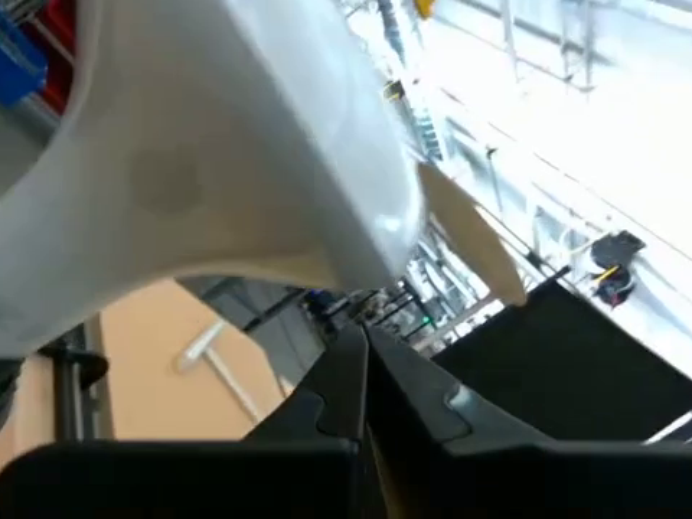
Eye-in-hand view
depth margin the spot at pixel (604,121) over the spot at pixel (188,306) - 200cm
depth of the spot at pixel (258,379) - 127cm
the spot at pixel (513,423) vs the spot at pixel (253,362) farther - the spot at pixel (253,362)
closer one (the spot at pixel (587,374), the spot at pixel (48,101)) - the spot at pixel (587,374)
